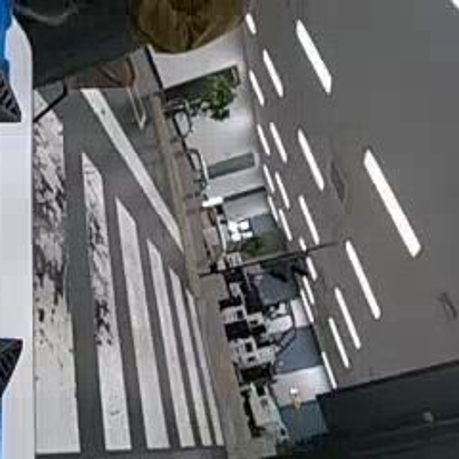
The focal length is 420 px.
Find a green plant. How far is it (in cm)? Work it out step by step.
Pixel: (211, 106)
Opposite edges: (209, 114), (223, 76)
Size in pixels = √((223 - 209)² + (114 - 76)²) = 40 px
Actual size ≈ 76.3 cm
Depth = focal length × actual size / size in pixels = 420 × 76.3 / 40 = 801.1 cm
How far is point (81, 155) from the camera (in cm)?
342.0
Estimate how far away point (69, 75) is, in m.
1.63
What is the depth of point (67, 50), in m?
1.53
